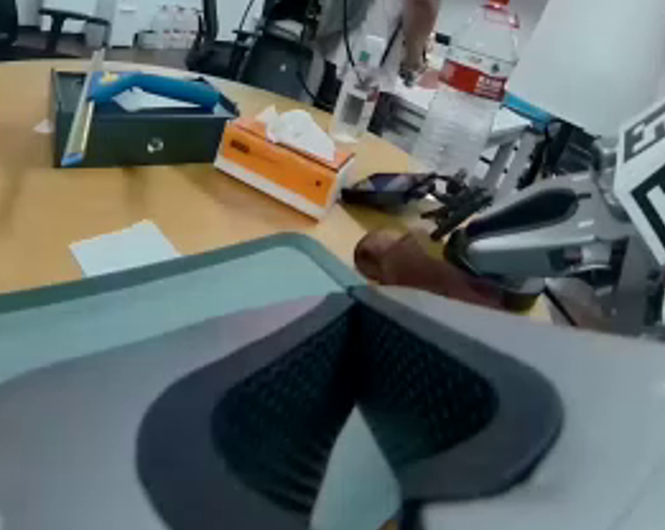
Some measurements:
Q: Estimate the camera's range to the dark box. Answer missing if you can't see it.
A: Estimated at 388 millimeters.
